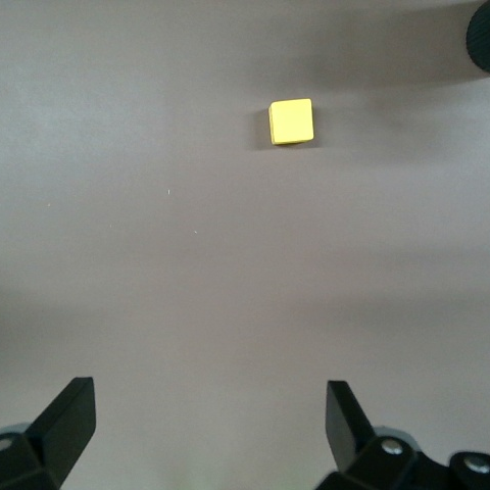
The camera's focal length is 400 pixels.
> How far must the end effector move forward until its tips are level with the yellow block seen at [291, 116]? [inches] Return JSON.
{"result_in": 13.5}
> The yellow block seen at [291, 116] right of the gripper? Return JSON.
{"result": true}
